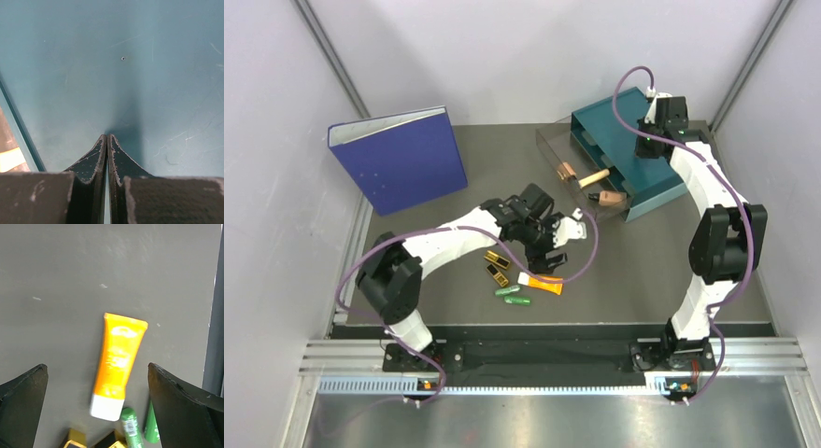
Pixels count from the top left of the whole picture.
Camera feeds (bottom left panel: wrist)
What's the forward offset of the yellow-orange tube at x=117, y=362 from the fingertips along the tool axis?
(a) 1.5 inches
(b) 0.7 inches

(a) 1.5 inches

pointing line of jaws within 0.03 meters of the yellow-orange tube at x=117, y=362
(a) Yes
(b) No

(b) No

